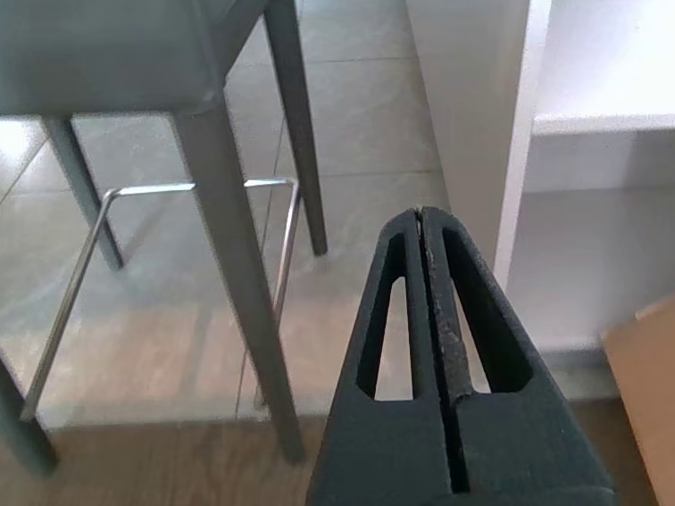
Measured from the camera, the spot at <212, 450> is 84.1 centimetres away.
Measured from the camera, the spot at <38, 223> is 127.4 centimetres away.
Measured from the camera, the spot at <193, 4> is 41.3 centimetres away.
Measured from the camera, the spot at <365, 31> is 191.4 centimetres away.
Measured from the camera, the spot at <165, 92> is 44.8 centimetres away.
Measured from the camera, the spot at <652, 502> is 72.3 centimetres away.
